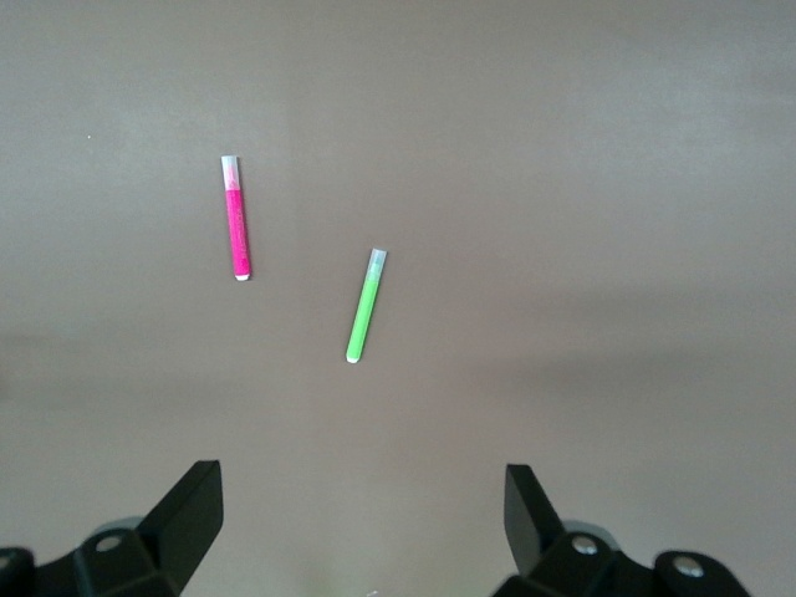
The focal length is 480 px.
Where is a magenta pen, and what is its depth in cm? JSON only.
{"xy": [234, 218], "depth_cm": 51.6}
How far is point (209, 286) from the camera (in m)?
0.542
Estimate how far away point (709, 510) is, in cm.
60.0
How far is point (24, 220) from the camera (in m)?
0.526
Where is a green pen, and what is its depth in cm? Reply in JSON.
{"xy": [363, 307], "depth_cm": 53.9}
